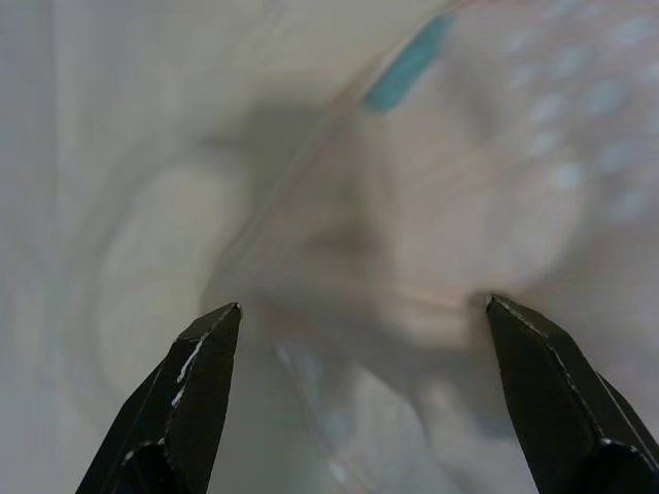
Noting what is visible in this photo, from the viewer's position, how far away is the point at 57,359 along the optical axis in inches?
10.11

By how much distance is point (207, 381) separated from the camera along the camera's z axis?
8.8cm

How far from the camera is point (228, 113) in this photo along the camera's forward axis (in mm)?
233

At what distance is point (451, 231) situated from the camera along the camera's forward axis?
0.385ft

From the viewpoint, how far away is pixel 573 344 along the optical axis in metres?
0.083

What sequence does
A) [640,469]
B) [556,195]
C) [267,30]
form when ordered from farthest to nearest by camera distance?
[267,30] > [556,195] > [640,469]

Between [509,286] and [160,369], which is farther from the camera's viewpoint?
[509,286]

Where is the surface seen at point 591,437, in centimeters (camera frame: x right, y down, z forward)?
(4.2, 3.1, 6.8)

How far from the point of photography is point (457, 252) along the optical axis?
116 millimetres

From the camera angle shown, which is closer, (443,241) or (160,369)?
(160,369)

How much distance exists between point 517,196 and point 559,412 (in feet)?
0.186

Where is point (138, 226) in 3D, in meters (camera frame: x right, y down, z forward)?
(-0.115, -0.011, 0.247)

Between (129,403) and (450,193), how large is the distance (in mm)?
93

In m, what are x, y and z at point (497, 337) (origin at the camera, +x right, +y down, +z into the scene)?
(0.043, 0.023, 0.108)

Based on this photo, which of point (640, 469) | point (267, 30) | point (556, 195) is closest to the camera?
point (640, 469)

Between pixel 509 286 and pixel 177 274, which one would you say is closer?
pixel 509 286

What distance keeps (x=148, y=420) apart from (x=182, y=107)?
8.33 inches

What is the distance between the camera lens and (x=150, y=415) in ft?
0.235

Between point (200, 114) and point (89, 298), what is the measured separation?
0.428 ft

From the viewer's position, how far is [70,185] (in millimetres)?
261

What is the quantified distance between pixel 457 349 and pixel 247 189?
0.145 m

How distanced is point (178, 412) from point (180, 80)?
0.221 meters

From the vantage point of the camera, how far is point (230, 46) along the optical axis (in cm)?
23.6
